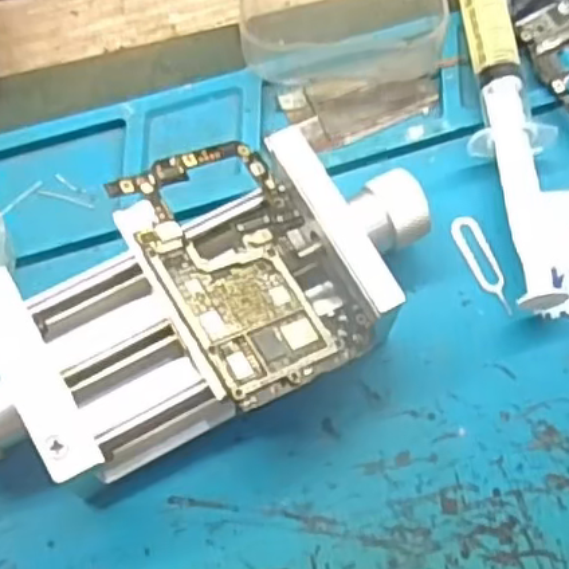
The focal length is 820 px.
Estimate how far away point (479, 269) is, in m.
0.240
